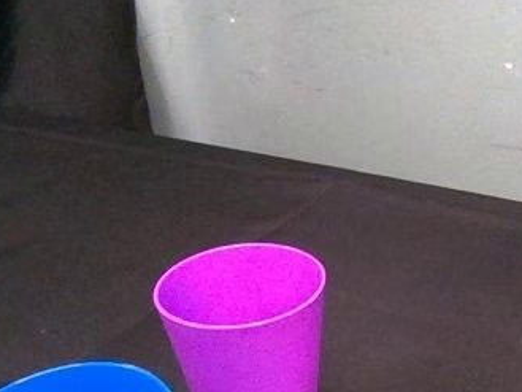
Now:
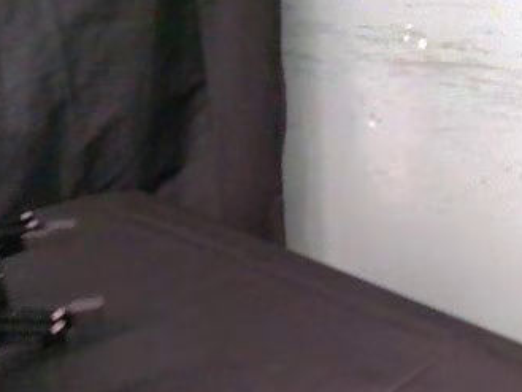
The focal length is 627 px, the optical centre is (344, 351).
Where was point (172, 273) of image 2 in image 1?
[32, 163]
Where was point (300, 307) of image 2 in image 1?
[176, 174]
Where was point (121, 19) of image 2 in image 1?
out of view
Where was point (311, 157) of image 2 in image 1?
[173, 66]
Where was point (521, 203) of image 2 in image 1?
[388, 79]
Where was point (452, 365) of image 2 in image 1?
[336, 200]
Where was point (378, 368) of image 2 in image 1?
[262, 210]
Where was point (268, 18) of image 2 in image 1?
out of view
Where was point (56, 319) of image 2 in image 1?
out of view
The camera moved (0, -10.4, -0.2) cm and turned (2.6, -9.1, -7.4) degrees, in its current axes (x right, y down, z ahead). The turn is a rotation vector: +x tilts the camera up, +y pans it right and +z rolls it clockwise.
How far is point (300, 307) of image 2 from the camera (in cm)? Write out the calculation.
Match in image 1: (176, 174)
Lens distortion: small
Without the rotation = (176, 174) rotated by (-2.6, 9.1, 7.4) degrees = (302, 195)
Parallax in y = 195 - 307 = -112 px
Pixels from centre = 195 - 351 = -156 px
Depth = (focal length * move down - pixels from centre * move ahead) / parallax = (627 * (-10.4) - (-156) * (-0.2)) / (-112) = (-6520.8 - 31.2) / (-112) = -6552 / (-112) = 58.5 cm
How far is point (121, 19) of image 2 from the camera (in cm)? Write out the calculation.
Match in image 1: out of view, so can't triangulate
Estimated depth ~ 75.2 cm
